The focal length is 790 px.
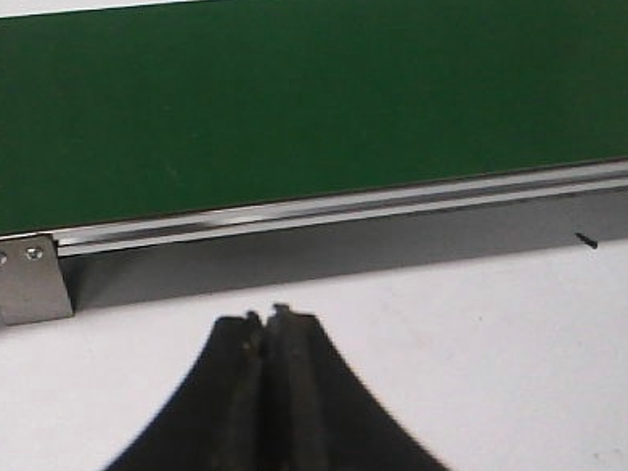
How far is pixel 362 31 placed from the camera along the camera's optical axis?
43.3 cm

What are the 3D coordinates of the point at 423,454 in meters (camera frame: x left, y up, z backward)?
(-0.011, -0.022, -0.082)

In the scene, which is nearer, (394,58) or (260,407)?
(260,407)

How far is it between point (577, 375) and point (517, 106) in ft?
0.444

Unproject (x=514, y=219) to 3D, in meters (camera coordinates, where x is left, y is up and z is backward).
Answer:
(-0.113, 0.009, -0.453)

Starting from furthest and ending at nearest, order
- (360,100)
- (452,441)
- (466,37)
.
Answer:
(466,37)
(360,100)
(452,441)

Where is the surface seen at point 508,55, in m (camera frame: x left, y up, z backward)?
(-0.105, 0.097, -0.429)

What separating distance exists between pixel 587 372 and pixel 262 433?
33.0 centimetres

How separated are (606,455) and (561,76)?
189 millimetres

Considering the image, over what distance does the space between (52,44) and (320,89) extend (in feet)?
0.481

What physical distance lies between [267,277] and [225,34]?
0.442 feet

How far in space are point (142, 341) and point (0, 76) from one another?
0.507 feet

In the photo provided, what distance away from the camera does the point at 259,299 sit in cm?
41.1

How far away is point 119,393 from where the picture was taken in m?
0.375

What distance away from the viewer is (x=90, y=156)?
368 mm

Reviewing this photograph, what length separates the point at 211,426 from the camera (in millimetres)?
86

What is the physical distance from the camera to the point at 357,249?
1.420 ft

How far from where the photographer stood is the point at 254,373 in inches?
4.06

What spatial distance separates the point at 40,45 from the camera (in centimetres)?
41.0

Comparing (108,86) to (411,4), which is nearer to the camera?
(108,86)

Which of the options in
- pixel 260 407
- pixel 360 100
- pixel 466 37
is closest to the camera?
pixel 260 407

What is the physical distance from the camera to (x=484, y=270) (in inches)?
16.96

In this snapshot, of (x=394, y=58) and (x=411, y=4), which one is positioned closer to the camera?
(x=394, y=58)
